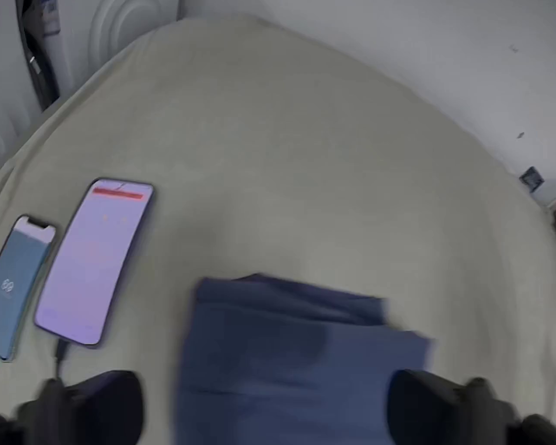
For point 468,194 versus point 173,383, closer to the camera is point 173,383.
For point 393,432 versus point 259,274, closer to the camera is point 393,432.
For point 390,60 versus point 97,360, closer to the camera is point 97,360.
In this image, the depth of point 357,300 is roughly 23.0 cm.
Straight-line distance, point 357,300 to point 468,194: 39.2 cm.
